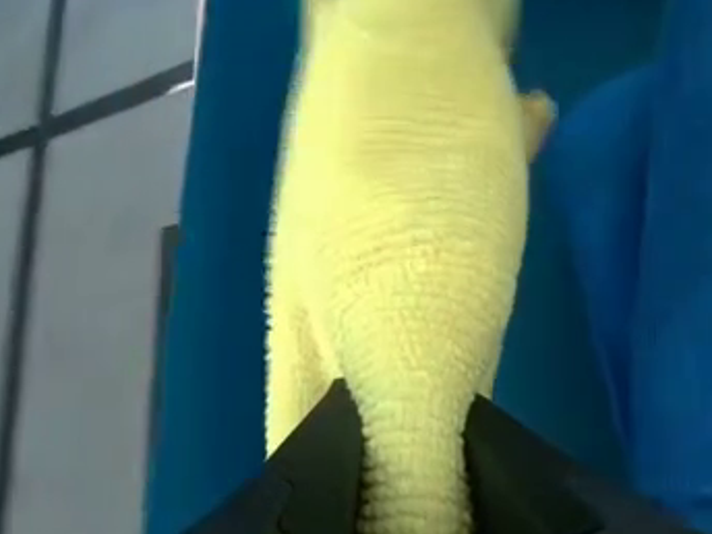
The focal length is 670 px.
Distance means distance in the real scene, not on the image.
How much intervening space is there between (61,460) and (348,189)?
1.579 m

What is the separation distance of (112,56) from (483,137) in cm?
182.3

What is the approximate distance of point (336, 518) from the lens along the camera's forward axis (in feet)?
0.201

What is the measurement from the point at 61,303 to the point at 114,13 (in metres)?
0.785

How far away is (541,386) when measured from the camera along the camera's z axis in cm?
19.3

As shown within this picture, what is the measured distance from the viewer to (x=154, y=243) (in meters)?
1.477

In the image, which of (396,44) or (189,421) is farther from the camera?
(189,421)

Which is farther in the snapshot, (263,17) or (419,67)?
(263,17)

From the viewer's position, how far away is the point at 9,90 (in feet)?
6.480

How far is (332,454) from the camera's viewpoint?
7.6cm

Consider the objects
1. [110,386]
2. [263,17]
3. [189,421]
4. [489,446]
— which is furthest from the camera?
[110,386]

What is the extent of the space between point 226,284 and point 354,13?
0.103 meters

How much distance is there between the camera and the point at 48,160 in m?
1.770

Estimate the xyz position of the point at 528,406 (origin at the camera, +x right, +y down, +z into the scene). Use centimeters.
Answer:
(5.0, 4.0, 19.3)

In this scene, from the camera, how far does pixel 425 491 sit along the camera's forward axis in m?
0.080

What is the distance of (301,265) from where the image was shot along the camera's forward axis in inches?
4.19

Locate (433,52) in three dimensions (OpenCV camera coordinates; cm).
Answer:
(1.3, -3.6, 11.4)

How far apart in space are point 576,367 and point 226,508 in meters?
0.147

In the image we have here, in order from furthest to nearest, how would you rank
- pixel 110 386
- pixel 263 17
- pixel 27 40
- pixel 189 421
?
pixel 27 40
pixel 110 386
pixel 263 17
pixel 189 421

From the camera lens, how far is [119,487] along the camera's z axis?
135.1 cm

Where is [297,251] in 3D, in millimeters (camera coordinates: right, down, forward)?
(-10, -2, 107)

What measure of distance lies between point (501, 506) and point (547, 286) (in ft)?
0.449
